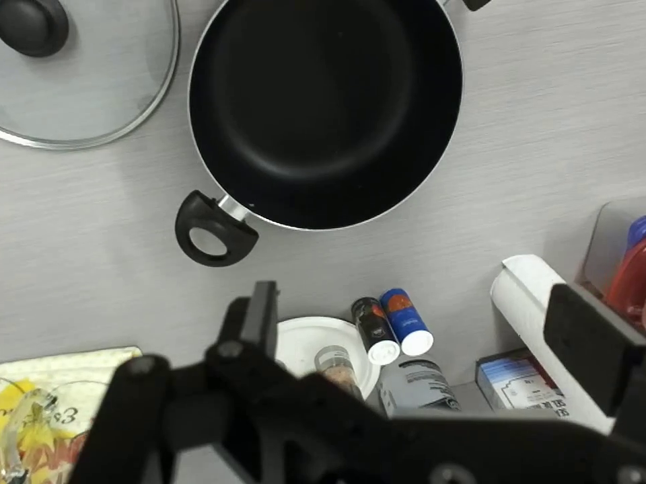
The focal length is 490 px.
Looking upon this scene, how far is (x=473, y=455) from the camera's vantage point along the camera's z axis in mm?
87

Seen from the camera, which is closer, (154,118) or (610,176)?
(154,118)

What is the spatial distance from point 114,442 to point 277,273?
53.7 cm

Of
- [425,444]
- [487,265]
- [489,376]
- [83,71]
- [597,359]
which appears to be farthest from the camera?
[489,376]

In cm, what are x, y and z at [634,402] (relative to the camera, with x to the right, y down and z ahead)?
(5.8, 3.0, 9.3)

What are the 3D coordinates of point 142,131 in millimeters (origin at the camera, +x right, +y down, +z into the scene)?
(-187, -115, 509)

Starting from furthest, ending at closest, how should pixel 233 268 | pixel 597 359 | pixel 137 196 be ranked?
1. pixel 233 268
2. pixel 137 196
3. pixel 597 359

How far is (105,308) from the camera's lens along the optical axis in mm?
606

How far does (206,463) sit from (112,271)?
0.371 m

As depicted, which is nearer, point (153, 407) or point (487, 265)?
point (153, 407)

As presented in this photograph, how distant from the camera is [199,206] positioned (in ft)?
1.484

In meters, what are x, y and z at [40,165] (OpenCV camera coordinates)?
(-0.293, -0.080, 0.508)

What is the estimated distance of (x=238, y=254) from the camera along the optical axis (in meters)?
0.472

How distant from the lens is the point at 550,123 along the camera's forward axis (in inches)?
22.70

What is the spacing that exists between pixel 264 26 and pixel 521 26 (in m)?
0.266

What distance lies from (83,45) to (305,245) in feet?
1.028

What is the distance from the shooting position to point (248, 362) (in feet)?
0.362

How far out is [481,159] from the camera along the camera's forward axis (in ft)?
1.924

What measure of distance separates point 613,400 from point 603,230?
603 millimetres

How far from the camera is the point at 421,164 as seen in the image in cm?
48.3

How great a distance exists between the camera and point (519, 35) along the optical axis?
52.0 cm

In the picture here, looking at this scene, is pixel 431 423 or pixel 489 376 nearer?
pixel 431 423

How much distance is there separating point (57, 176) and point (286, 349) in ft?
1.121
